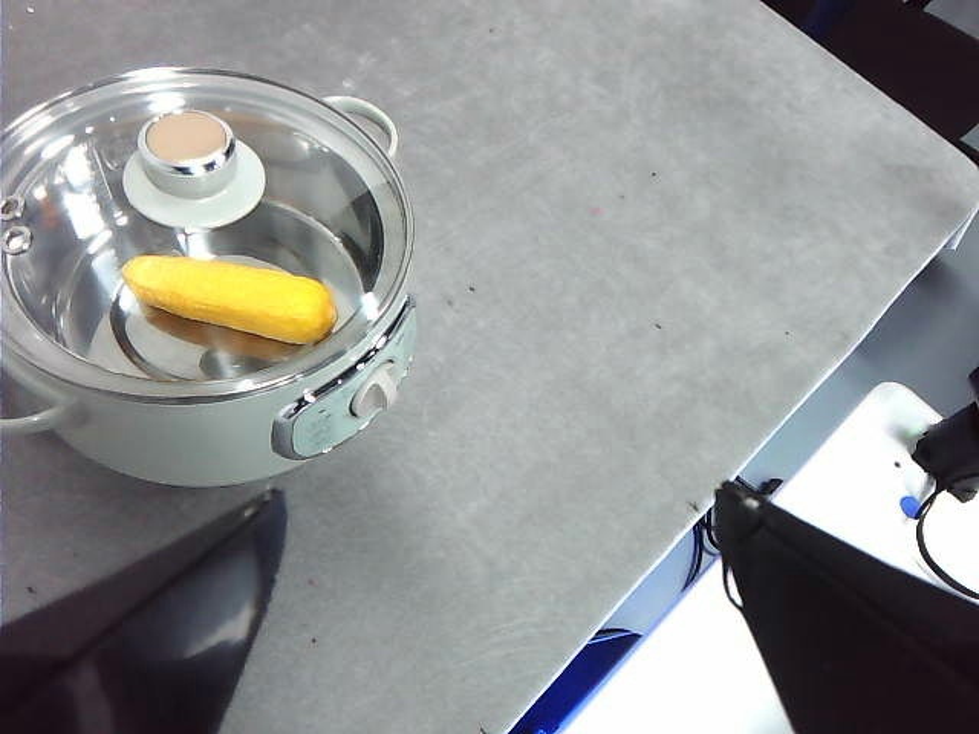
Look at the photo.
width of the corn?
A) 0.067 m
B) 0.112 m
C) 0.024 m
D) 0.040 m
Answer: D)
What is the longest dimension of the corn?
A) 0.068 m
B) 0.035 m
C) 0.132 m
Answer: C)
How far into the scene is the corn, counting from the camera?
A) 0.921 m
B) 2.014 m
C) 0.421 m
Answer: C)
